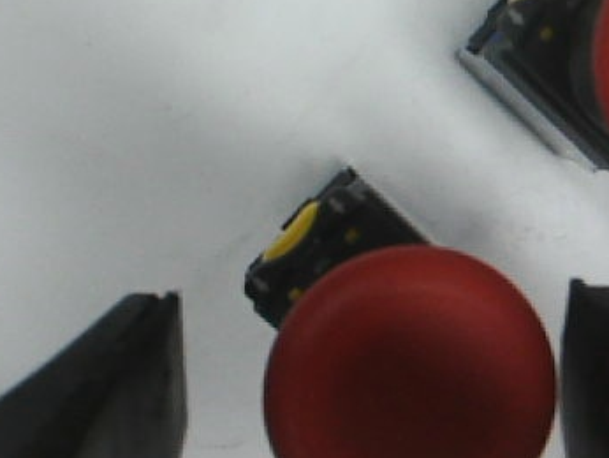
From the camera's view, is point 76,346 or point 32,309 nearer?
point 76,346

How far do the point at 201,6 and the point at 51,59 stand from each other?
3.1 centimetres

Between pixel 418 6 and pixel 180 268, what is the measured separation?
7.3cm

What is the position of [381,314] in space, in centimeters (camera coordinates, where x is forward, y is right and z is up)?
(10.9, 1.0, -1.1)

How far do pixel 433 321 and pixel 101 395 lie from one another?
41 millimetres

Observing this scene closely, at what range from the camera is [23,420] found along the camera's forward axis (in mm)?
86

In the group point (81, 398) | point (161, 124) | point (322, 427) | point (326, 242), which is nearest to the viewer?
point (81, 398)

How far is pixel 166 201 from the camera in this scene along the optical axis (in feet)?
0.591

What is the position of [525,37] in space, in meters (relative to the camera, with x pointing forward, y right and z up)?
(0.139, 0.037, 0.032)

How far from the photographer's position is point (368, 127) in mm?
179

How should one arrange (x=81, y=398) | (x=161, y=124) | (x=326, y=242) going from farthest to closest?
(x=161, y=124)
(x=326, y=242)
(x=81, y=398)

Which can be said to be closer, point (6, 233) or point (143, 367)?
point (143, 367)

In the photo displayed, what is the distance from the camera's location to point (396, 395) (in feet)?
0.364

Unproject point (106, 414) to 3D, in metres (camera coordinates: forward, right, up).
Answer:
(0.092, -0.020, -0.019)

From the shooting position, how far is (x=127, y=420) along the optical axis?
99 mm

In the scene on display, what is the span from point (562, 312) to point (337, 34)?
0.258 ft

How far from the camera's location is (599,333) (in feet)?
0.366

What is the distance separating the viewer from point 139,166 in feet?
0.585

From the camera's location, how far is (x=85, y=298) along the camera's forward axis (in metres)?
0.183

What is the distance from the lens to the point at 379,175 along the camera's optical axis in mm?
181

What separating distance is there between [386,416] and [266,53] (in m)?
0.089

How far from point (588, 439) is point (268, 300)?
0.056 meters
